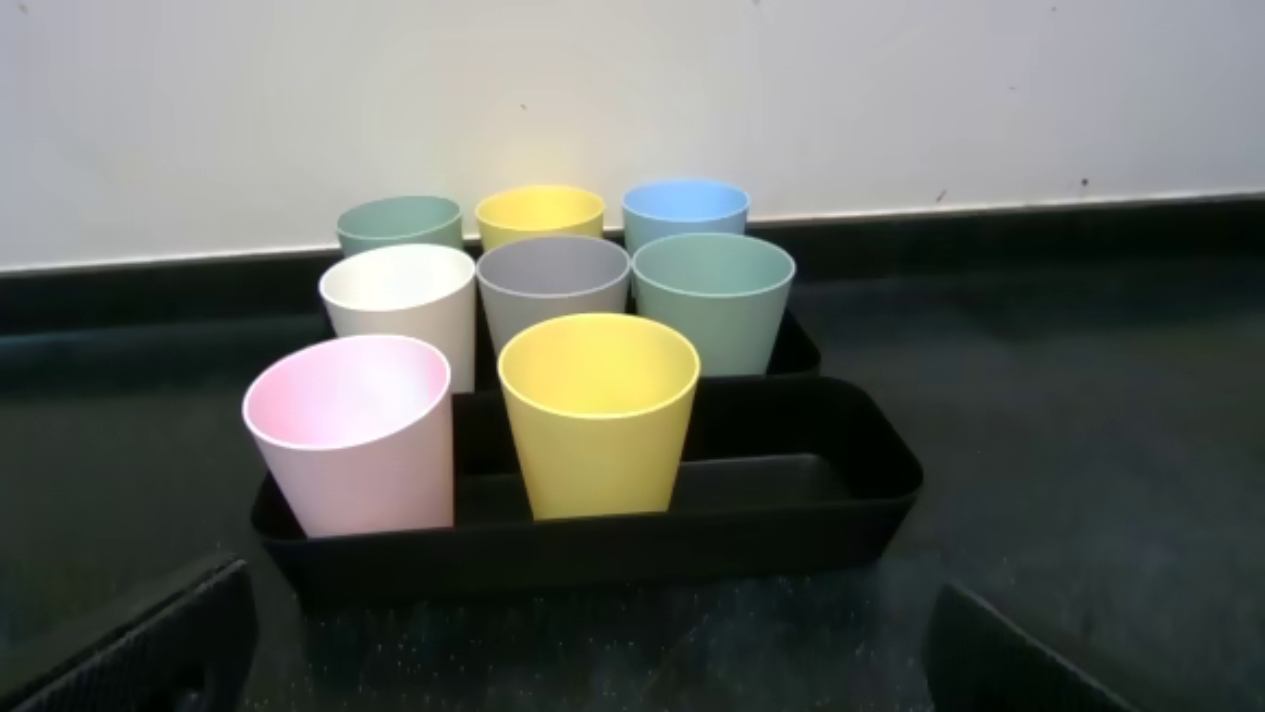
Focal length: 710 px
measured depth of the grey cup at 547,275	38 centimetres
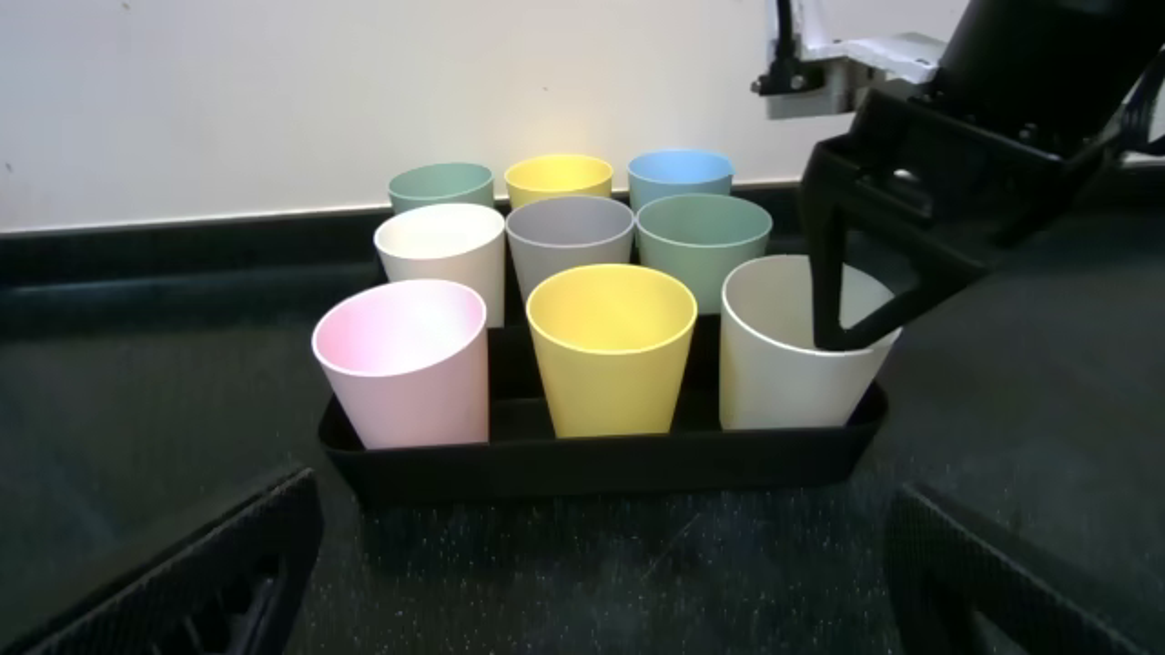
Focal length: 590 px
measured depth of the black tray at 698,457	27 centimetres
